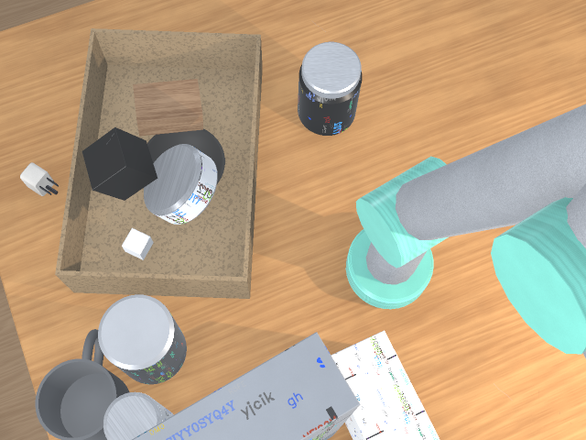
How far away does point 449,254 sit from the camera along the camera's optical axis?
0.875 meters

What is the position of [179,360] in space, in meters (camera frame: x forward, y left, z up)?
(0.794, 0.120, -0.148)

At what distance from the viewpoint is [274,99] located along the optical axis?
0.941 meters

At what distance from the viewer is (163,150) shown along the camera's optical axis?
2.953 feet

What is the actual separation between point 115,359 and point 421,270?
1.115 feet

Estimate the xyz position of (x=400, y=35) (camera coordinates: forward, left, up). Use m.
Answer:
(0.975, -0.139, 0.239)

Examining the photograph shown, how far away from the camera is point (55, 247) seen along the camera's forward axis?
87.1cm

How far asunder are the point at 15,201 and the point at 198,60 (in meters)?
0.278

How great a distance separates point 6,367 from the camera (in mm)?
1525

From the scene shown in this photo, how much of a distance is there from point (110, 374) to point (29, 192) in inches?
10.70

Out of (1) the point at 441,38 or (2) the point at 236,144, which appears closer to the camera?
(2) the point at 236,144

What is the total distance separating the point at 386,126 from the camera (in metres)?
0.930

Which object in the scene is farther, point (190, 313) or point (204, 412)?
point (190, 313)

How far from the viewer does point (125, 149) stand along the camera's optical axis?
799mm

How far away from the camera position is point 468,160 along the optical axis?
20.26 inches

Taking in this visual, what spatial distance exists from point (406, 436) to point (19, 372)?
3.449ft

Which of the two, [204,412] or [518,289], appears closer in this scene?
[518,289]
